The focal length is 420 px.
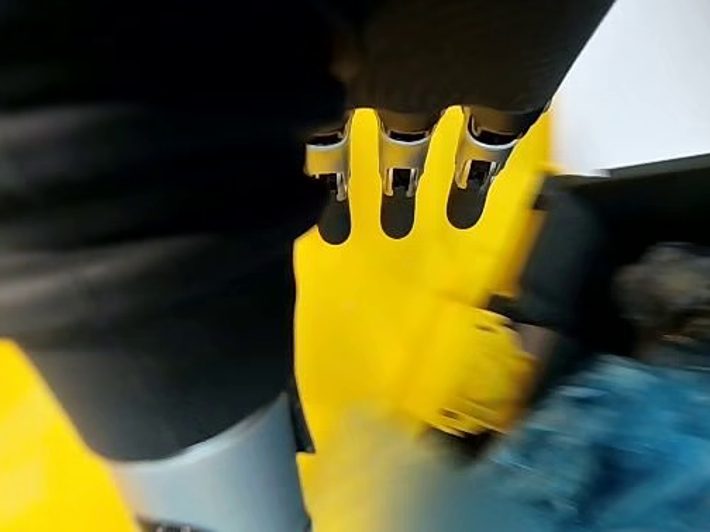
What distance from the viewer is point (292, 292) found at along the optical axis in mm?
70

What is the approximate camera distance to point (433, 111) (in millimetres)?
82

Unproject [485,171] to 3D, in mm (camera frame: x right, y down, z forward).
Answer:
(46, -33, 147)

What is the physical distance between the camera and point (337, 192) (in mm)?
145

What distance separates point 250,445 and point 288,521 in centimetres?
2.2

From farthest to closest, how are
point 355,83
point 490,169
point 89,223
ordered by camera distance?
point 490,169 → point 355,83 → point 89,223

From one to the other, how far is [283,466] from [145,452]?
0.023 m

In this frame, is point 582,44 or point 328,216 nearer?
point 582,44

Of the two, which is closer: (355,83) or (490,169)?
(355,83)

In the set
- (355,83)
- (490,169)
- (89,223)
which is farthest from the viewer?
(490,169)

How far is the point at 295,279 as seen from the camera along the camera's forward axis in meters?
0.071

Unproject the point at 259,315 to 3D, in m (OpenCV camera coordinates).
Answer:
(-0.014, 0.008, 0.065)

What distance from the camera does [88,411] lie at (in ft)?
0.207

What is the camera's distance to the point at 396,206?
0.174 meters

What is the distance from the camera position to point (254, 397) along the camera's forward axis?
0.068 meters

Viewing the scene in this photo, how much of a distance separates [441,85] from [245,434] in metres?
0.067

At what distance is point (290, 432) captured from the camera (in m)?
0.077

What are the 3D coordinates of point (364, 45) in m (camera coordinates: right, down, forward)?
(0.001, -0.033, 0.062)

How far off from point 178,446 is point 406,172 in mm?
118

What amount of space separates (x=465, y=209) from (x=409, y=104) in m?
0.098

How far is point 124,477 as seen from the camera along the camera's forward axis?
6.8cm

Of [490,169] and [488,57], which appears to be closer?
[488,57]

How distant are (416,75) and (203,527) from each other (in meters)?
0.083
